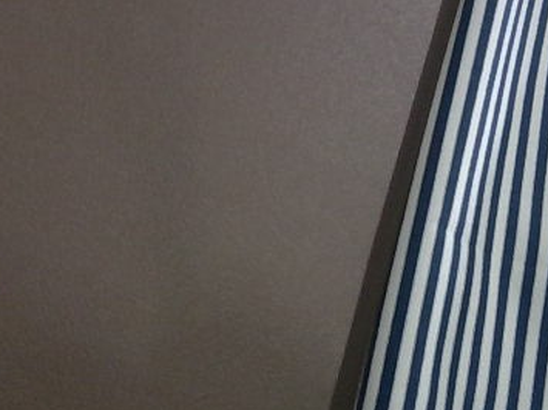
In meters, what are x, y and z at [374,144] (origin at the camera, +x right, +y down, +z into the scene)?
(0.026, -0.016, 0.184)

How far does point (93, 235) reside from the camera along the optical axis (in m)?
0.16

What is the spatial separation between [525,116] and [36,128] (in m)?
0.13

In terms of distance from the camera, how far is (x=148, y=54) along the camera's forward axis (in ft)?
0.55

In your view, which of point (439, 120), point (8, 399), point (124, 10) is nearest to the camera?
point (8, 399)

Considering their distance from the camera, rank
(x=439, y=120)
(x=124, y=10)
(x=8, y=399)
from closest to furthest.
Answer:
(x=8, y=399) < (x=124, y=10) < (x=439, y=120)

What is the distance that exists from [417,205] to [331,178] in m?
0.02

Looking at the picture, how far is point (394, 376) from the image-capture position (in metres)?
0.17

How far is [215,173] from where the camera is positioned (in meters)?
0.17

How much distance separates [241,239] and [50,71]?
55 mm

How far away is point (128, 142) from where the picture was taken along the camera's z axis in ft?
0.54

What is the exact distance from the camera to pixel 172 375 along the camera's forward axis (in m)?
0.16

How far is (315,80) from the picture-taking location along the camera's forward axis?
18.1cm

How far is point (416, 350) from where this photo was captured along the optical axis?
6.79 inches

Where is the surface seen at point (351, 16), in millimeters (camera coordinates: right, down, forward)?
(20, -49, 188)

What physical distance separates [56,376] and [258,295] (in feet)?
0.15

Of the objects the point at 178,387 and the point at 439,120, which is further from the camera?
the point at 439,120

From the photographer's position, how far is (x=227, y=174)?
17.0 cm

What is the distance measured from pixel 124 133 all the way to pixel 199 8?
0.04 meters

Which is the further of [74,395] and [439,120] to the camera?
[439,120]

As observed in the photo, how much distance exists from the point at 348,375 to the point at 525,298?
53 mm

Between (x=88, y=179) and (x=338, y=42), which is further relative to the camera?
(x=338, y=42)

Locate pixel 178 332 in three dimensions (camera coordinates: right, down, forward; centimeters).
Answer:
(-2.1, 2.8, 16.0)
